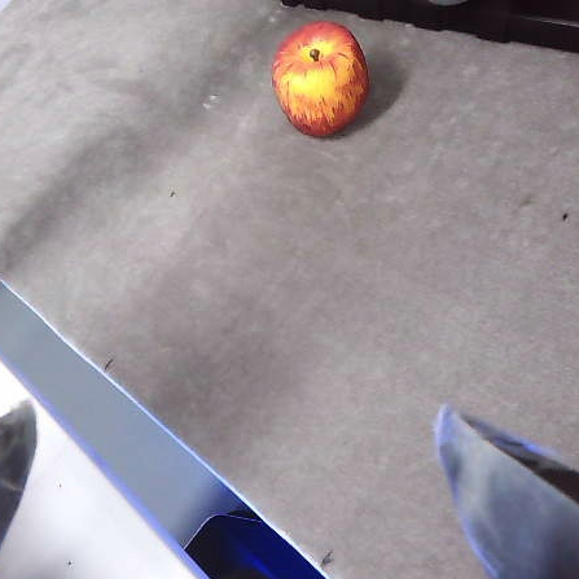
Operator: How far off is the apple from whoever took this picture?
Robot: Around 0.407 metres.
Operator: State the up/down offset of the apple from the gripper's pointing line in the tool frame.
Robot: 0.075 metres up.
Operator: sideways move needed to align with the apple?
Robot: I'd say 0.056 metres to the right.
